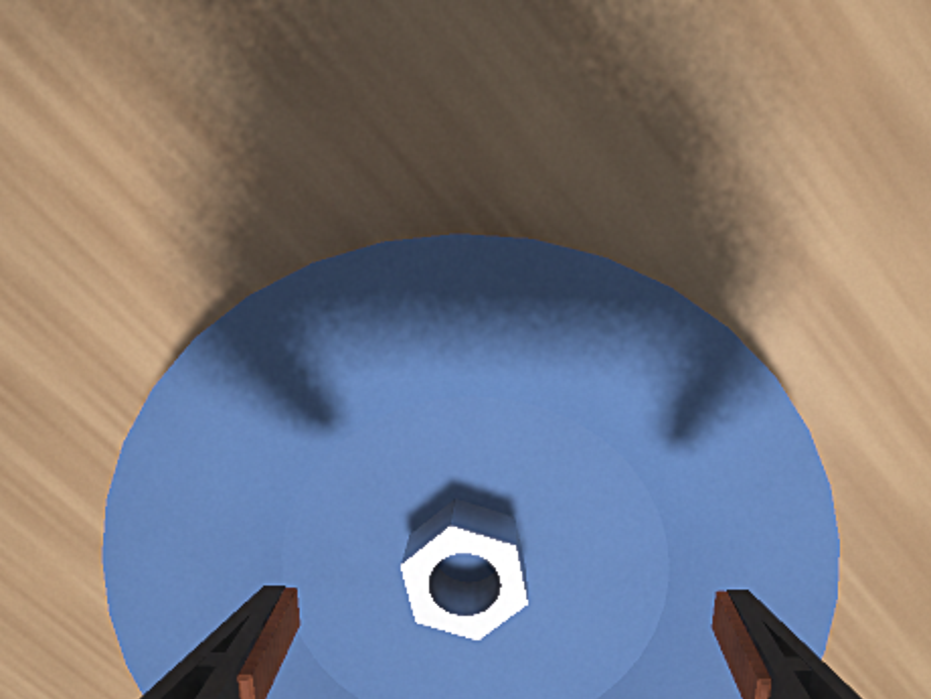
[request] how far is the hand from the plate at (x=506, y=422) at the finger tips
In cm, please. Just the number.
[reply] 5.0
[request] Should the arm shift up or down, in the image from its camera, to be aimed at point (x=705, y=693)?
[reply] down
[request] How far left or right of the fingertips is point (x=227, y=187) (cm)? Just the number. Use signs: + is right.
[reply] -5.8
